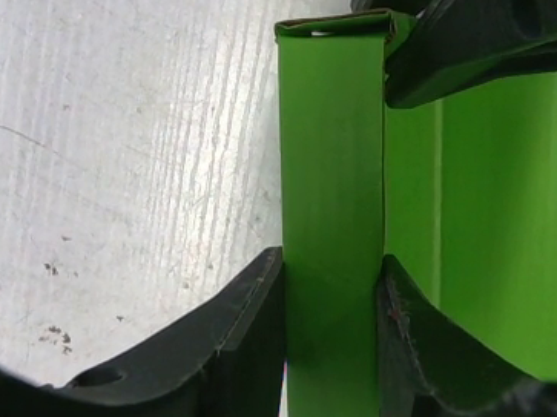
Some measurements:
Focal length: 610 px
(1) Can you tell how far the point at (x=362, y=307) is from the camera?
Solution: 129 millimetres.
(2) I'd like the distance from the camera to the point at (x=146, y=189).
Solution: 208 millimetres.
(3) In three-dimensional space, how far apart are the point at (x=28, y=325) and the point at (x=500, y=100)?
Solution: 177 millimetres.
